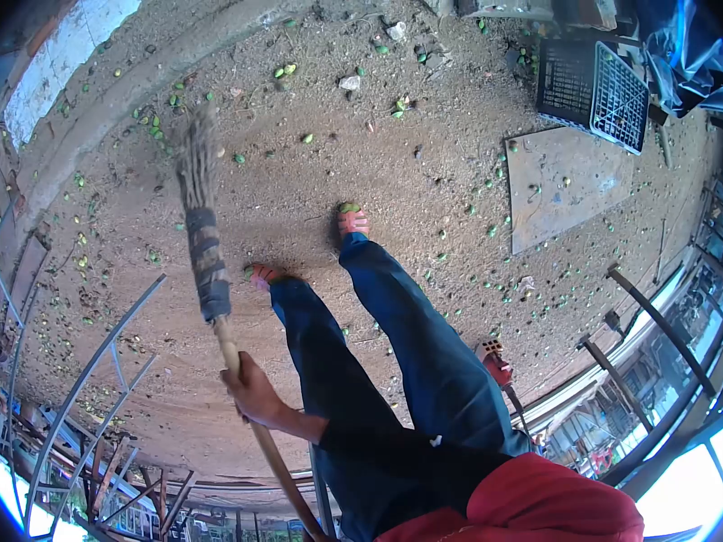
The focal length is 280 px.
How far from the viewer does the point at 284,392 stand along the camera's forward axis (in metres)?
1.425

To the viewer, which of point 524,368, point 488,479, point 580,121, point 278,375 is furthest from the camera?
point 524,368

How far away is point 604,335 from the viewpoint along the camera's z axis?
217.1 cm

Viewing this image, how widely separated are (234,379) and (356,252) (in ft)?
1.827

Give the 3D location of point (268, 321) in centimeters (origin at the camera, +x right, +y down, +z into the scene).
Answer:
(-38.8, 21.2, 110.2)

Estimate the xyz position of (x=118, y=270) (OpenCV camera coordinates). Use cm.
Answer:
(-99.2, -0.3, 80.8)

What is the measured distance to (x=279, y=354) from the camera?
3.963 ft

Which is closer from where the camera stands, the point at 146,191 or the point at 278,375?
the point at 146,191

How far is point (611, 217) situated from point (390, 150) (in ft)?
4.849

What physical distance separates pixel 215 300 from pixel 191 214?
0.601 feet

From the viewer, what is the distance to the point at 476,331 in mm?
1392

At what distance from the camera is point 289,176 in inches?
31.58

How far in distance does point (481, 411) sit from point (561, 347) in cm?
212.6

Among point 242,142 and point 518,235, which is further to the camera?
point 518,235

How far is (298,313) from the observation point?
82.3cm

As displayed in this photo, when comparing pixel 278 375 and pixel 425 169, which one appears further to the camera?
pixel 278 375

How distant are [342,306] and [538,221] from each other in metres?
0.943

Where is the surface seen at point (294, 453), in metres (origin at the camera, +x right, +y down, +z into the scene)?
(-0.589, 1.605, 2.007)

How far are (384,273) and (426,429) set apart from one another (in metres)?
0.377

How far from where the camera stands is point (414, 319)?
0.559m

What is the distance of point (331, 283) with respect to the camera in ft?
3.424

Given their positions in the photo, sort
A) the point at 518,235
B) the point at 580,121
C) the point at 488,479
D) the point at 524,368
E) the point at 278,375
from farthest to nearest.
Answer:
1. the point at 524,368
2. the point at 278,375
3. the point at 518,235
4. the point at 580,121
5. the point at 488,479

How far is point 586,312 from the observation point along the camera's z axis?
5.388 ft
